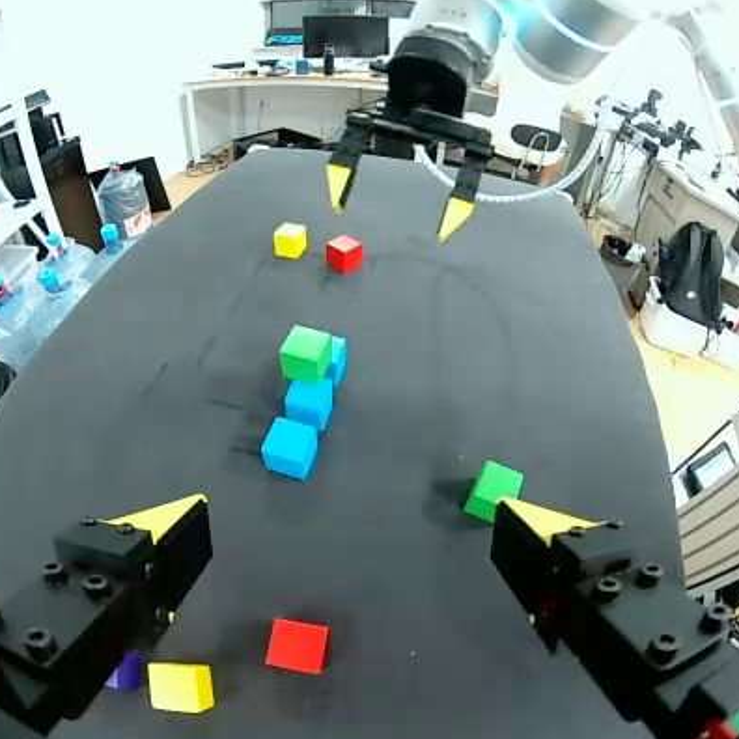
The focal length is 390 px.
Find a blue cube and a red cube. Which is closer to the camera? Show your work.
Blue cube: at (292, 443), depth ≈ 26.3 cm
Red cube: at (297, 641), depth ≈ 17.5 cm
Depths: 17.5 < 26.3
Closer: red cube
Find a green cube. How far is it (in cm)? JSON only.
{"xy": [501, 482], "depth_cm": 24.5}
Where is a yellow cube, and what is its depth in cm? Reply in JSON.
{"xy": [292, 234], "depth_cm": 44.6}
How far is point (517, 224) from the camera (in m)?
0.560
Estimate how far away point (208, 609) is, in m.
0.206
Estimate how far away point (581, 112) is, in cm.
174.6
